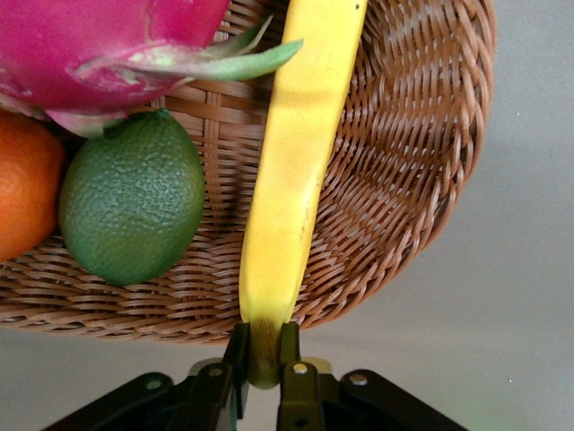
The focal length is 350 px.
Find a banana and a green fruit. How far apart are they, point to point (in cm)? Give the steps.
Banana: at (309, 92), depth ≈ 14.8 cm
Green fruit: at (132, 195), depth ≈ 15.2 cm
Offset across the image ≈ 8.9 cm
Depth offset = 15.2 − 14.8 = 0.4 cm
Distance = √(offset across the image² + depth offset²) = √(8.9² + 0.4²) = 8.9 cm
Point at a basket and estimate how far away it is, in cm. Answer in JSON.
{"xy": [411, 134], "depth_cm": 18.3}
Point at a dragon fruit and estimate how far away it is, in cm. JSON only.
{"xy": [82, 62], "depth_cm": 10.5}
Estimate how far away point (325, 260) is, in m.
0.196
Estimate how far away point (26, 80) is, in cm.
10.8
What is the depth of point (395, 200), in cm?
18.6
